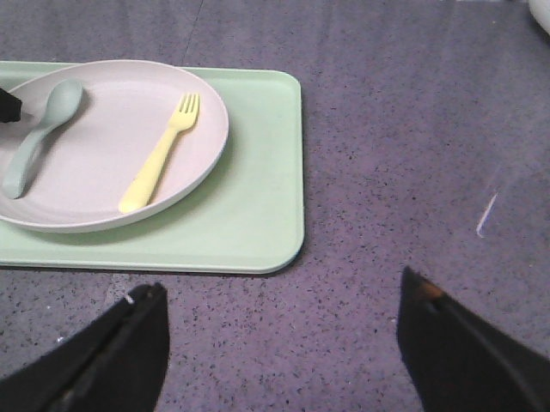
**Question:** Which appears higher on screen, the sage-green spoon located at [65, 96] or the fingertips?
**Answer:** the sage-green spoon located at [65, 96]

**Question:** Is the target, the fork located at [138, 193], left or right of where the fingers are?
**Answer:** left

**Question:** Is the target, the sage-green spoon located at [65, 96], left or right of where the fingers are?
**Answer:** left

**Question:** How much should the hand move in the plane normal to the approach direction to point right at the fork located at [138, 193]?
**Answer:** 4.5 in left, then 2.0 in down

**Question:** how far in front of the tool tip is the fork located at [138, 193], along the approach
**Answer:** approx. 9.0 in

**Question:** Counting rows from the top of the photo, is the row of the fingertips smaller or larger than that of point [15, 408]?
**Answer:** smaller

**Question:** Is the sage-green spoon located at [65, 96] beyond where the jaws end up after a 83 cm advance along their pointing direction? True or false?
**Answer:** false

